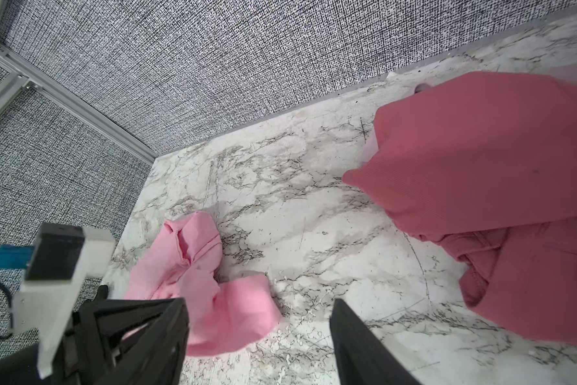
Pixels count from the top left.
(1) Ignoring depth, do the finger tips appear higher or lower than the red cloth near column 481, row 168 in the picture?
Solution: In the picture, the finger tips appear lower than the red cloth near column 481, row 168.
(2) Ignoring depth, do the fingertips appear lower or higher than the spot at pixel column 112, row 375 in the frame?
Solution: In the frame, the fingertips appear higher than the spot at pixel column 112, row 375.
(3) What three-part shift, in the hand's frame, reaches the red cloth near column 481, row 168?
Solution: In the end effector's own frame, reaching the red cloth near column 481, row 168 takes a move of 0.195 m to the right, 0.016 m up and 0.113 m forward.
